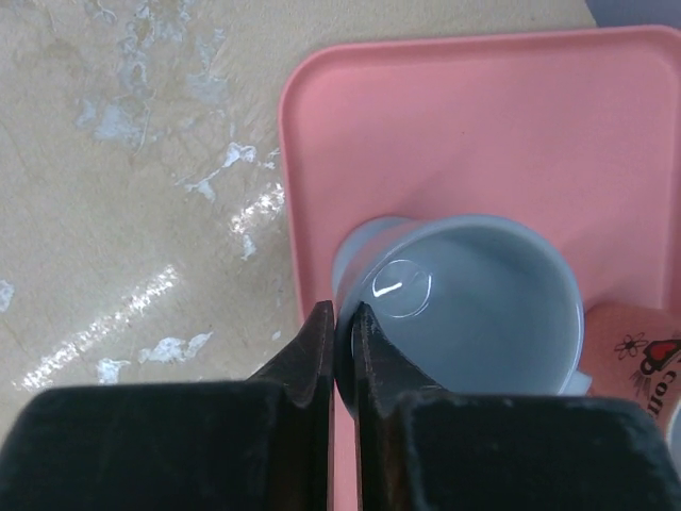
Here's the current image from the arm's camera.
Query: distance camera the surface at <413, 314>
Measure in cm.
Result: That's 19.9 centimetres.
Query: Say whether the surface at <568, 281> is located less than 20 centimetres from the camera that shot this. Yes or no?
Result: yes
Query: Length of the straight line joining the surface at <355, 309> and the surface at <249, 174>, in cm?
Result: ~11.8 centimetres
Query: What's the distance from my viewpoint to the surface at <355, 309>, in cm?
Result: Roughly 13.1 centimetres from the viewpoint.
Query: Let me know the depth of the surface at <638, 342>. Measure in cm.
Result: The camera is 19.0 centimetres from the surface at <638, 342>.
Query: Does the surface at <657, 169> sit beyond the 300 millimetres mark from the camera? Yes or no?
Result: no
